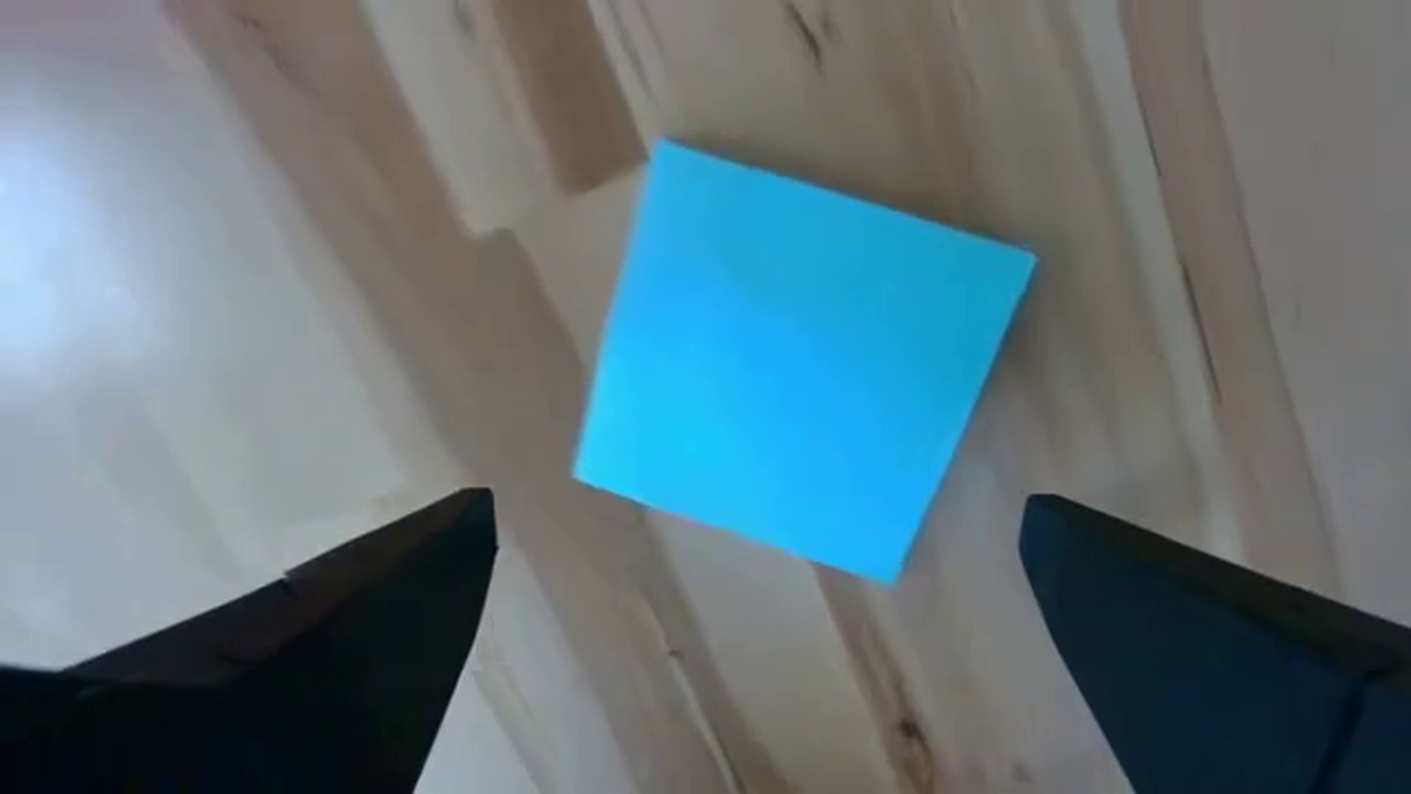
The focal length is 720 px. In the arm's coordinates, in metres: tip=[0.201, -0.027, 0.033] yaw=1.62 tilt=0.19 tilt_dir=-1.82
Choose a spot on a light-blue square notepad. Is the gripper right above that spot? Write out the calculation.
Light-blue square notepad: at (810, 316)
Spot straight below the gripper: (798, 434)
Error right in the image ≈ 0.001 m
Error up in the image ≈ 0.025 m
Image right, in the arm's axes = (cos(yaw), sin(yaw)) = (cos(1.62), sin(1.62)) = (-0.049, 0.999)
Image up, in the arm's axes = (-sin(yaw), cos(yaw)) = (-0.999, -0.049)
Move = error right × image right + error up × image up = 0.001 × (-0.049, 0.999) + 0.025 × (-0.999, -0.049) = (-0.025, 0.000) m
Target = tip + move = (0.201, -0.027) + (-0.025, 0.000) = (0.176, -0.027) m
Length of the move = √((-0.025)² + 0.000²) = 0.025 m
Lined up (within 0.02 m)? 0.025 ≥ 0.02, so no
